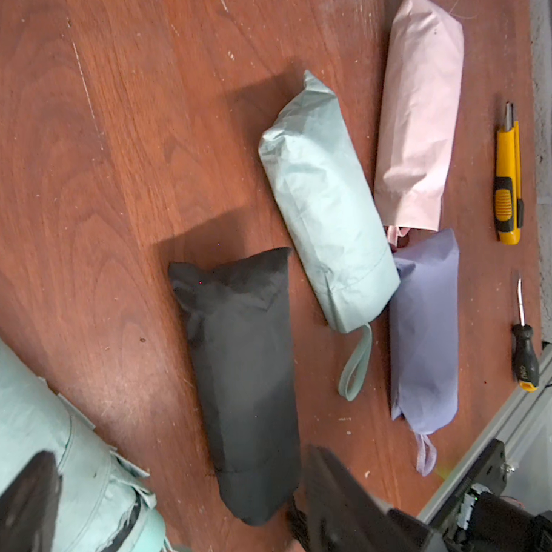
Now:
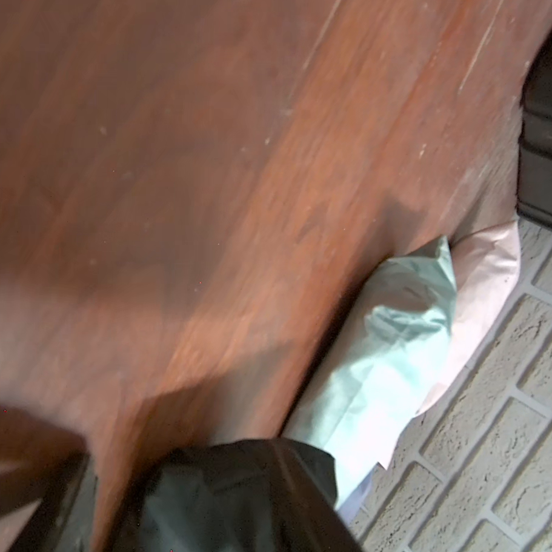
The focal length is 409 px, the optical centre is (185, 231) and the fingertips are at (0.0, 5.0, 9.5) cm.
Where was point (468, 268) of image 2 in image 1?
[400, 50]
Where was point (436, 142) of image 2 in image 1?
[242, 40]
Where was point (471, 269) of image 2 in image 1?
[402, 49]
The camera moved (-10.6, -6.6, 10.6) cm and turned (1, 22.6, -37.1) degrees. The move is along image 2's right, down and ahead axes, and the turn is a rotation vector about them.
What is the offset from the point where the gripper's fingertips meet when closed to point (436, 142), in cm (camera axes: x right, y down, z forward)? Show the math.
In image 1: (242, 40)
Lens distortion: small
Corrected for the turn = (242, 40) rotated by (-1, -22.6, 37.1) degrees = (189, 75)
Parallax in x = 189 - 436 = -247 px
Pixels from centre = 189 - 185 = 4 px
Depth = (focal length * move right - pixels from centre * move ahead) / parallax = (409 * (-10.6) - 4 * 10.6) / (-247) = (-4335.4 - 42.4) / (-247) = -4377.8 / (-247) = 17.7 cm
Right of the camera ~ 10.9 cm
Down from the camera ~ -3.6 cm
From the fingertips = (right, down, depth) - fingertips = (10.9, -3.6, 17.7) - (0.0, 5.0, 9.5) = (10.9, -8.6, 8.2) cm
Between the fingers? no
